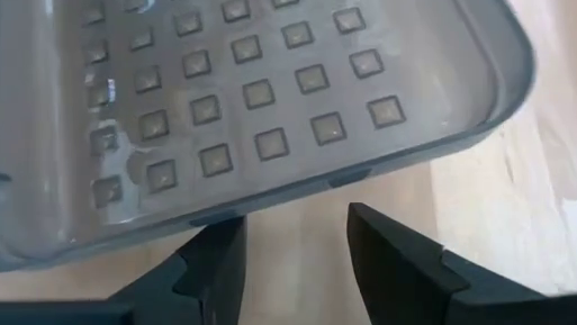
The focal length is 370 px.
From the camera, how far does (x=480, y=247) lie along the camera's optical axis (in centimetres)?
13.0

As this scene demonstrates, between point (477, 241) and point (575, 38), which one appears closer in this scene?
point (477, 241)

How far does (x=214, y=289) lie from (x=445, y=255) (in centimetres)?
4.6

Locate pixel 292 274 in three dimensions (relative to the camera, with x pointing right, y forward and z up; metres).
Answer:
(0.001, 0.116, -0.036)

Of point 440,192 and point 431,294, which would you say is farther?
point 440,192

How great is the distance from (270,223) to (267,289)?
21mm

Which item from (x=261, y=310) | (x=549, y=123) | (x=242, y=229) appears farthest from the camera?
(x=549, y=123)

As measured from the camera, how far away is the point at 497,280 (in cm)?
6.5

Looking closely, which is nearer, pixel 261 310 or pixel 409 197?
pixel 261 310

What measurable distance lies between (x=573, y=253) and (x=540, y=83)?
0.235 ft

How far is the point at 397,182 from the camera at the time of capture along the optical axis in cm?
13.4

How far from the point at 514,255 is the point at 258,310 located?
0.299ft

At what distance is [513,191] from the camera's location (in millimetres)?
140

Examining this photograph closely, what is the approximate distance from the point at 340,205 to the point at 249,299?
44mm

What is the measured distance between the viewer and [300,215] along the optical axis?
0.405 ft

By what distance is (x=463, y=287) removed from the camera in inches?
2.46

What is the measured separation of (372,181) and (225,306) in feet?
0.252

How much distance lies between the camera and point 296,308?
11.3cm

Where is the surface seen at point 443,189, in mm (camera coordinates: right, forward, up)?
(56, 136, -10)

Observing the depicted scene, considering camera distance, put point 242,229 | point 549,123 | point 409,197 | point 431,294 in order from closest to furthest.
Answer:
point 431,294
point 242,229
point 409,197
point 549,123

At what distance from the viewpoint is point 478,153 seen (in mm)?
143

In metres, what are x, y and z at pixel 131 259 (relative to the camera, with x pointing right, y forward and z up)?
(-0.050, 0.113, -0.031)

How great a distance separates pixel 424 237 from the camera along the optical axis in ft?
0.272
